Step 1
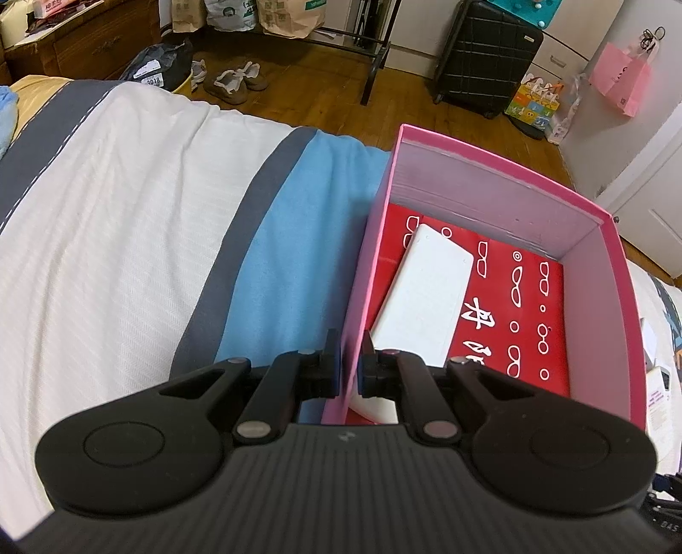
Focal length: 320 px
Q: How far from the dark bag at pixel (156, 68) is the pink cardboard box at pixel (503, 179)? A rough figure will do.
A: About 802 millimetres.
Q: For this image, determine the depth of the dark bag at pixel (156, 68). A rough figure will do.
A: About 574 millimetres.
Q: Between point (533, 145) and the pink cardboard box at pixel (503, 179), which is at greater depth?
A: Point (533, 145).
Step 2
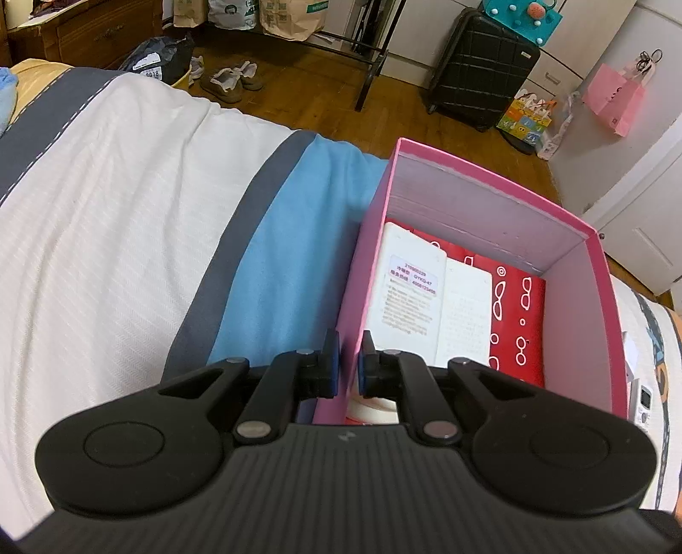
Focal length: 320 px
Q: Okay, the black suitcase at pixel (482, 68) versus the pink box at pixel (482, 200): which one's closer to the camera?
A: The pink box.
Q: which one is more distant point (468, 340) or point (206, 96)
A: Point (206, 96).
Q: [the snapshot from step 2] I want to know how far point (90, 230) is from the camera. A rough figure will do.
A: About 222 millimetres.
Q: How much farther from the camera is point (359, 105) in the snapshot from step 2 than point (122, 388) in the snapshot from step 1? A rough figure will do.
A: 943 millimetres.
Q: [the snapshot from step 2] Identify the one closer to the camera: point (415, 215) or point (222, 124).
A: Point (415, 215).
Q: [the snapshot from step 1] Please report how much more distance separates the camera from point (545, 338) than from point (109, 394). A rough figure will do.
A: About 56 millimetres.
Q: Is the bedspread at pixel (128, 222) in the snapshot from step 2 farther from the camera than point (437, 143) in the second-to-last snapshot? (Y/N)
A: Y.
